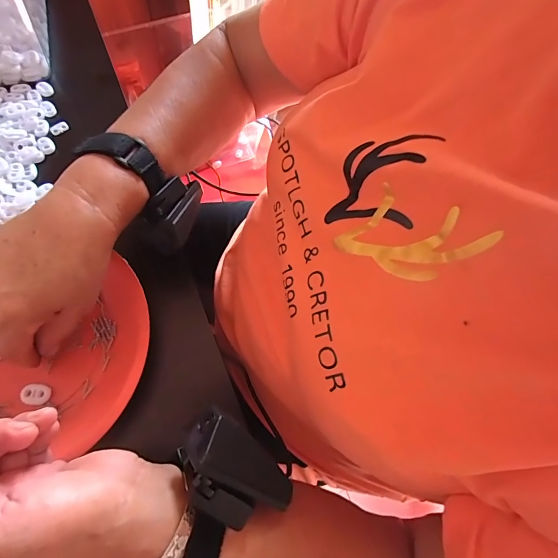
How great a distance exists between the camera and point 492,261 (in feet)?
0.54

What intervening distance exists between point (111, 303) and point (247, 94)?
0.730 ft

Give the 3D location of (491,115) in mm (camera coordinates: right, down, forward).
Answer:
(91, -71, 164)

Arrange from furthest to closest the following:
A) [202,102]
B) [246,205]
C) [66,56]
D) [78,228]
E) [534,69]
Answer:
[246,205] → [66,56] → [202,102] → [78,228] → [534,69]

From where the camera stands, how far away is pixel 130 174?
0.26 meters

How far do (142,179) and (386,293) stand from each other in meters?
0.19

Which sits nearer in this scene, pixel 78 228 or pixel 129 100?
pixel 78 228

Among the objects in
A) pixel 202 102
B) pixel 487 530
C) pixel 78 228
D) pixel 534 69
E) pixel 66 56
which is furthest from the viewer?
pixel 66 56

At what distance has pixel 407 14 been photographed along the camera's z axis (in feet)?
0.60

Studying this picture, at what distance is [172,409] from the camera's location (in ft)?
1.20

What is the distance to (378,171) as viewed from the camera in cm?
19.0

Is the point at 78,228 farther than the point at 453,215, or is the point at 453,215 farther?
the point at 78,228

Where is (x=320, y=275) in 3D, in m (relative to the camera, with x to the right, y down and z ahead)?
(0.024, -0.003, 0.223)

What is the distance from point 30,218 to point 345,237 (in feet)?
0.68

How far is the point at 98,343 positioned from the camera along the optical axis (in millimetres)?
306

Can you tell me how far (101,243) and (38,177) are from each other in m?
0.19

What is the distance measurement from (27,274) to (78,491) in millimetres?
128

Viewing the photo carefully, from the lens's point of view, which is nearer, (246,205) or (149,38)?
(246,205)

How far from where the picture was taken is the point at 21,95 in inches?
15.35

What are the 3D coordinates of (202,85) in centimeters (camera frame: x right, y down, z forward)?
(-6.3, -16.1, 29.2)

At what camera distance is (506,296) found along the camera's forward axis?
16.2cm

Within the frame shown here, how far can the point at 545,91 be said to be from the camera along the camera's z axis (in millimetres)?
151

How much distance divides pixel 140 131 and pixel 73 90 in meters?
0.23
